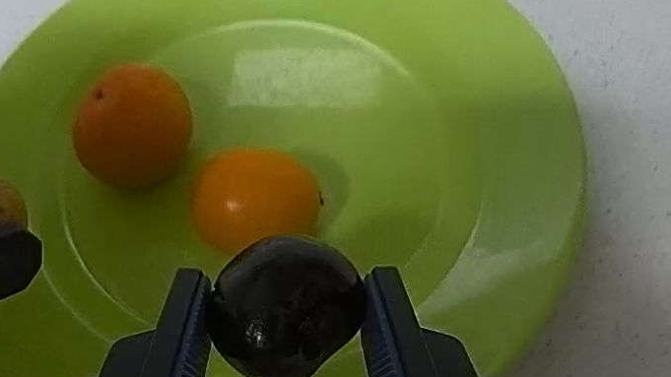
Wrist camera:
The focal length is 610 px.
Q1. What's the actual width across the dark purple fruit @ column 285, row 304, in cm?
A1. Best guess: 3.0cm.

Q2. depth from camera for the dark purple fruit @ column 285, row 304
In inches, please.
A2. Its depth is about 4.2in.

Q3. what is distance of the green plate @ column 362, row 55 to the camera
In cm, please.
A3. Maybe 22.9cm.

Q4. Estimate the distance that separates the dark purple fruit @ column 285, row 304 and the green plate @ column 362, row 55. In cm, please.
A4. They're about 13.9cm apart.

